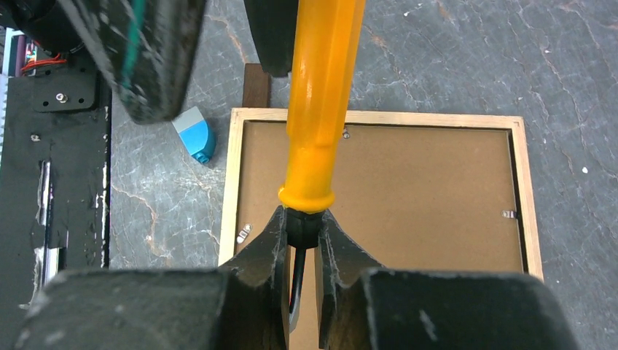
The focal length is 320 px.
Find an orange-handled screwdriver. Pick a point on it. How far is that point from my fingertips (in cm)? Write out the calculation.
Where the fingertips would meet: pixel (304, 211), depth ≈ 15.0 cm
Orange-handled screwdriver: pixel (321, 102), depth ≈ 8.5 cm
Ahead = object depth - fingertip depth = 8.5 - 15.0 = -6.5 cm
Right of the fingertips ≈ 0.5 cm
Down from the fingertips ≈ -3.7 cm
Straight-line distance = √(ahead² + right² + down²) = √((-6.5)² + 0.5² + (-3.7)²) = 7.5 cm
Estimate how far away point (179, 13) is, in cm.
5.4
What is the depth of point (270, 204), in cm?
34.3
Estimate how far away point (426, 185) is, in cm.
35.2
